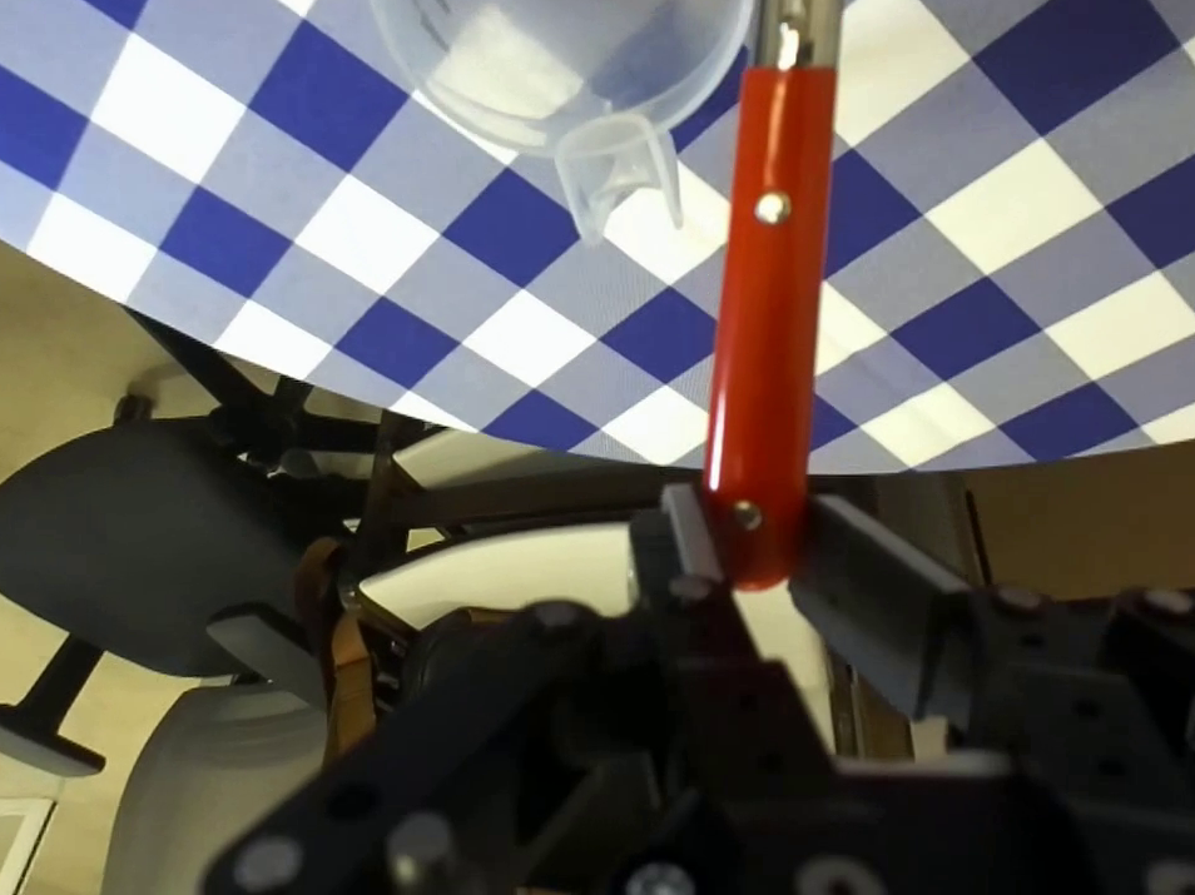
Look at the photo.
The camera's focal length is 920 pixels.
Query: Against the red handle, is the measuring cup positioned right or left in this shot?
Result: Left.
Query: The measuring cup is fixed in place. Closer to the camera or farther from it: which way does the red handle have to go to reach it?
Result: Farther.
Query: Which way in the image, up or down, should the robot move the red handle to put it at the measuring cup?
Result: Up.
Query: With fingers that open to 0.03 metres, is the red handle narrow enough for the gripper to close around it? (yes/no)
Result: Yes.
